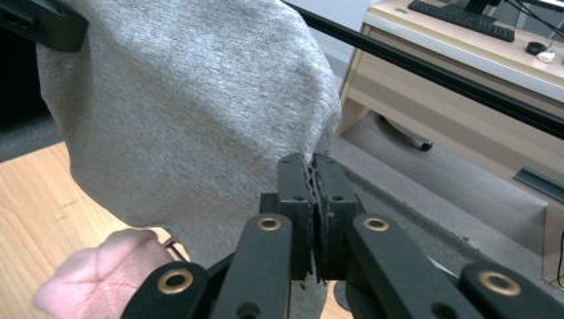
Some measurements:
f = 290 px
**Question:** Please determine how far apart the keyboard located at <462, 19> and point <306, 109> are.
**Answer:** roughly 56.6in

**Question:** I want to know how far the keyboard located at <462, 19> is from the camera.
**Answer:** roughly 47.3in

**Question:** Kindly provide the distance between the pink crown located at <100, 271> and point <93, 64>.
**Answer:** roughly 5.3in

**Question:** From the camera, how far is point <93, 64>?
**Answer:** roughly 6.7in

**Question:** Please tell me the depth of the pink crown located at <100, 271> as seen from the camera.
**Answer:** roughly 7.6in

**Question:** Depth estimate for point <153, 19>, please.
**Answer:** roughly 5.8in

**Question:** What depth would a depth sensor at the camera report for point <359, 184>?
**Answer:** roughly 57.4in

